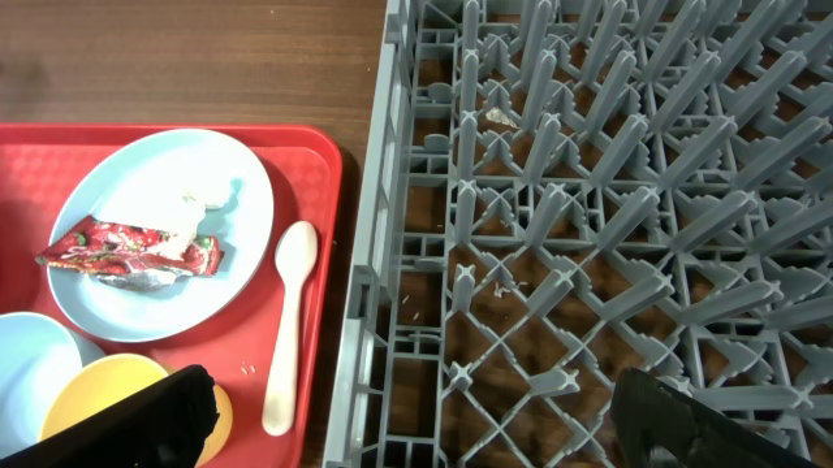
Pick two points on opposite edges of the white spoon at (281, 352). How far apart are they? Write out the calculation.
Real size ≈ 15.6 cm
Edges: (270, 434), (300, 221)
Apparent size = sqrt((300 - 270)^2 + (434 - 221)^2) = 215 px
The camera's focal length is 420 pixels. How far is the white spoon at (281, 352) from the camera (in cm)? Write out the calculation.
Depth = focal length * real size / apparent size = 420 * 15.6 / 215 = 30.5 cm
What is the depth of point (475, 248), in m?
0.312
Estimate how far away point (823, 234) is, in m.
0.300
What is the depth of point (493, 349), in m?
0.272
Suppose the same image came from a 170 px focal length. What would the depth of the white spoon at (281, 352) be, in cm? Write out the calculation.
Depth = focal length * real size / apparent size = 170 * 15.6 / 215 = 12.3 cm
